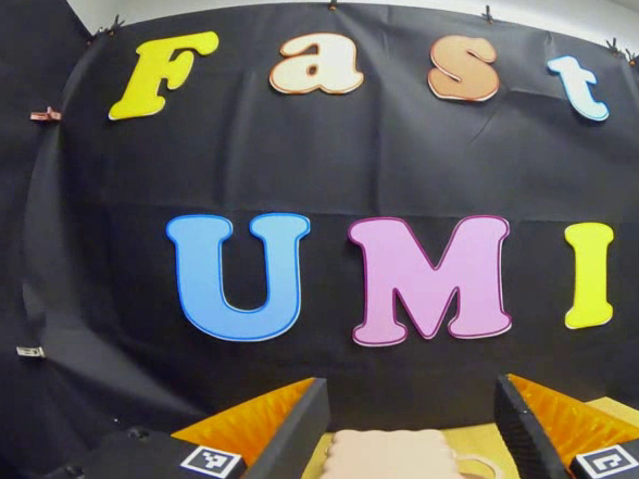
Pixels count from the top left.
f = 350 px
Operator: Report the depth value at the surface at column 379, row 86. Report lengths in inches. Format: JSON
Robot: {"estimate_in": 30.6}
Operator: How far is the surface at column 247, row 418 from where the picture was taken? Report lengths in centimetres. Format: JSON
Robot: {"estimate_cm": 11.3}
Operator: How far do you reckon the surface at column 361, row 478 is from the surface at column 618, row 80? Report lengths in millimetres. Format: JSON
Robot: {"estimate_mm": 1410}
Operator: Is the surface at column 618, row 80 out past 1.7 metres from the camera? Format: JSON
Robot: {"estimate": false}
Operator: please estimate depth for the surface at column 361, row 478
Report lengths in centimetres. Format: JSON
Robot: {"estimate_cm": 41.1}
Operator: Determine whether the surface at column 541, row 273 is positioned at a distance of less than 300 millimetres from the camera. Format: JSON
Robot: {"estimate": false}
